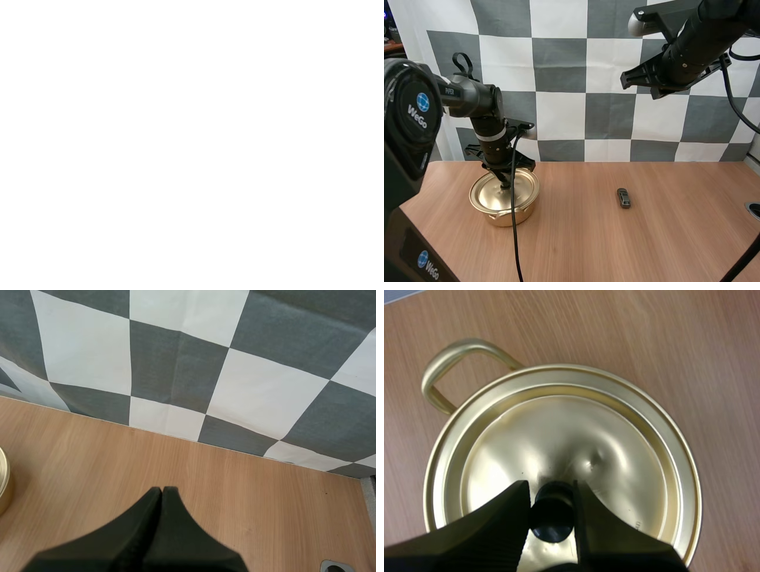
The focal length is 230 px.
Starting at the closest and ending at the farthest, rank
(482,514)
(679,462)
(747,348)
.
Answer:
(482,514), (679,462), (747,348)

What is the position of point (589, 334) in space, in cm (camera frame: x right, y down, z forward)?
(1.2, -8.7, 20.7)

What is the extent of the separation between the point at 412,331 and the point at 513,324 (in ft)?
0.33

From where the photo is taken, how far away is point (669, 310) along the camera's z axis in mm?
200

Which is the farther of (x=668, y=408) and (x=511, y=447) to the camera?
(x=668, y=408)

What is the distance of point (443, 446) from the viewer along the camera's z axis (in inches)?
5.66

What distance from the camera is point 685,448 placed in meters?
0.14

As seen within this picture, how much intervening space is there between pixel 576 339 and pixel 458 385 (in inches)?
4.75

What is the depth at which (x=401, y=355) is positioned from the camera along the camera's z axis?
0.22 metres

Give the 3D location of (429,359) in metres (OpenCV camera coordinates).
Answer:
(-0.141, -0.069, 0.218)

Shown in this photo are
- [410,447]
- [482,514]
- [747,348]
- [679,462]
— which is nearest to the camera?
[482,514]

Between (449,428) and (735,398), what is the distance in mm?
229

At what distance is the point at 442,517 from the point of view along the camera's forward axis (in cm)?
14.4

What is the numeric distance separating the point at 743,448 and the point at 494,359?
0.24 m

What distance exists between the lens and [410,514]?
0.748ft

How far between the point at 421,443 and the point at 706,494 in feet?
0.90

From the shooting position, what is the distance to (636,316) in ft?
0.67

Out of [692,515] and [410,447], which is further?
[410,447]

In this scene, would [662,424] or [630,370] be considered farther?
[630,370]

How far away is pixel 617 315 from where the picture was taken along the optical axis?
0.20m

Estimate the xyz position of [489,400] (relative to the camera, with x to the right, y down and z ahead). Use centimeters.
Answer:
(-5.4, -1.9, 14.3)

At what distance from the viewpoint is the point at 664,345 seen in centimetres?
20.2

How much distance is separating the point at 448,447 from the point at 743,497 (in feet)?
0.80
